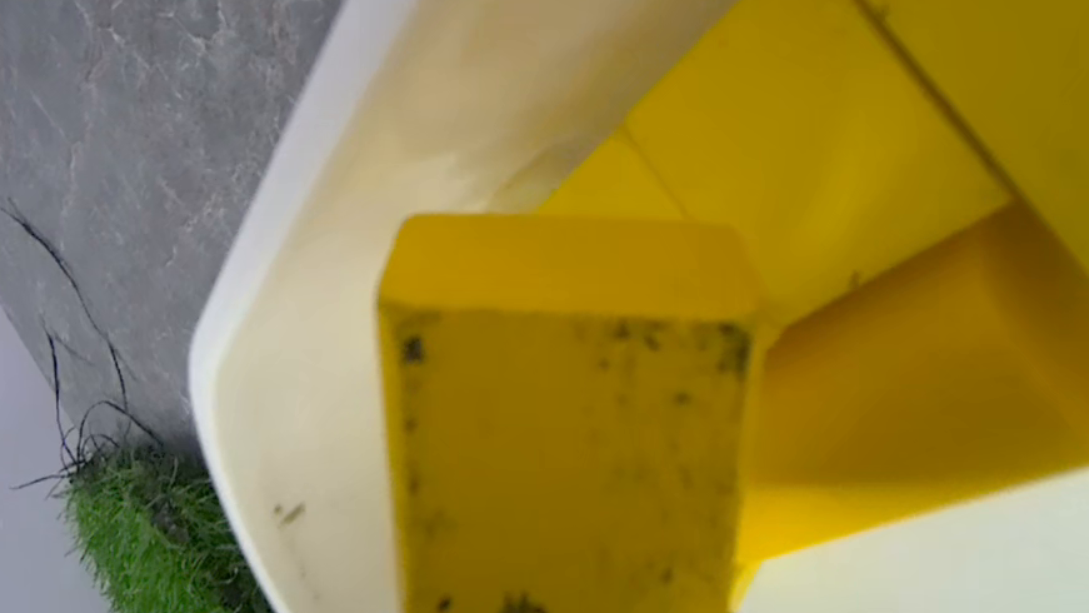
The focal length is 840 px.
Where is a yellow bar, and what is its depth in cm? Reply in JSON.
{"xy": [567, 457], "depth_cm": 6.6}
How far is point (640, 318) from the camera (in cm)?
6.1
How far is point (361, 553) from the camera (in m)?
0.154
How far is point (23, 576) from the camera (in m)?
0.493
